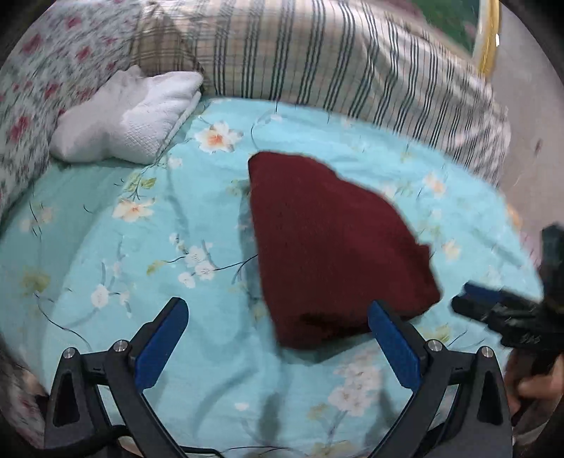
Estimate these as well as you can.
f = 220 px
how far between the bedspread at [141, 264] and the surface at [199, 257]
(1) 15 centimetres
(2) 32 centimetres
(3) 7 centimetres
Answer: (3)
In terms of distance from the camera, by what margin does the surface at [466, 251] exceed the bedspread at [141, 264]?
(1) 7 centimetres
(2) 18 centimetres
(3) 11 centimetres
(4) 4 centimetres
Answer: (3)
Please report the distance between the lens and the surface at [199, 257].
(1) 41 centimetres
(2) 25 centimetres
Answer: (2)
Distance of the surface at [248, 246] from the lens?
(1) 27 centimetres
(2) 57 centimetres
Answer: (1)
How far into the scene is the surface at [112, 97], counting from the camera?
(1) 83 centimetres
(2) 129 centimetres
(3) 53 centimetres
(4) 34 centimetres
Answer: (4)
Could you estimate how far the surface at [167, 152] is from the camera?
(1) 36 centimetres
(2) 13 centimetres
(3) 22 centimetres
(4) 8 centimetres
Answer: (1)
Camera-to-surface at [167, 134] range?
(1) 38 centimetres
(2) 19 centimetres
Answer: (1)
